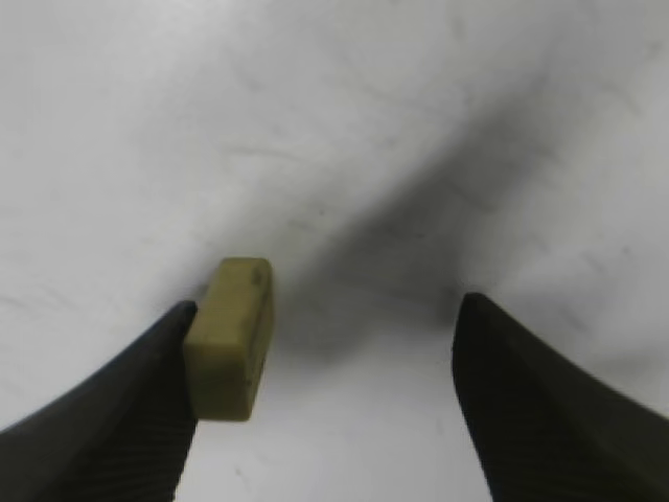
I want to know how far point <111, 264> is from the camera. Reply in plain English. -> Point <111, 264> is at a depth of 13 centimetres.
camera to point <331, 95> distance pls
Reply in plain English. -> In this image, the depth of point <331, 95> is roughly 10 centimetres.
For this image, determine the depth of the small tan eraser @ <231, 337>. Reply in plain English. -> The small tan eraser @ <231, 337> appears at a camera distance of 10 centimetres.
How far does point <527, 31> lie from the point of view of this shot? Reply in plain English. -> The picture puts point <527, 31> at a depth of 10 centimetres.
